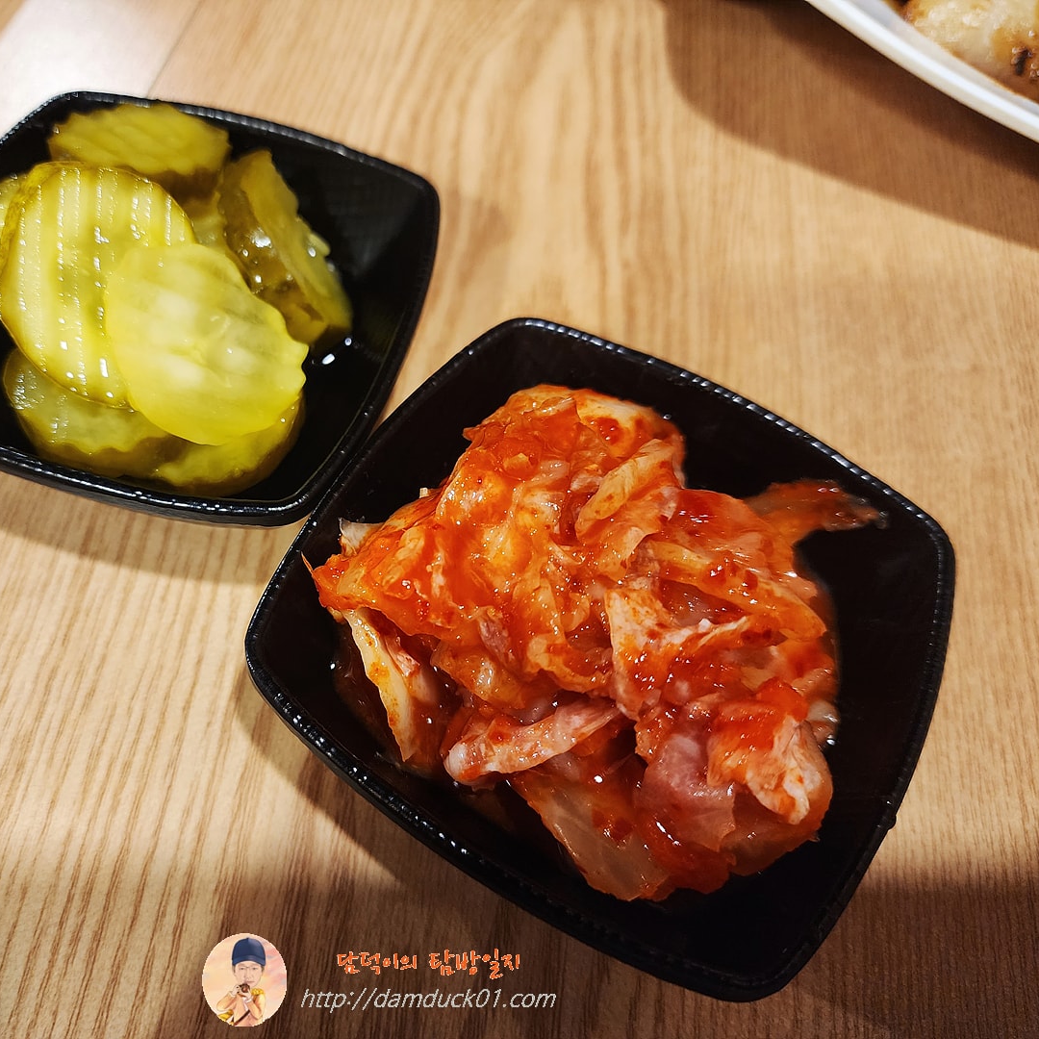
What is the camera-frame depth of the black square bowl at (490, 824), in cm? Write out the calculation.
Opposite edges: (338, 482), (895, 816)
Real span across the view: about 11.8 cm
Span in the image = sqrt((895 - 338)^2 + (816 - 482)^2) = 649 px
Focal length: about 920 px
Depth = focal length * real span / span in the image = 920 * 11.8 / 649 = 16.7 cm
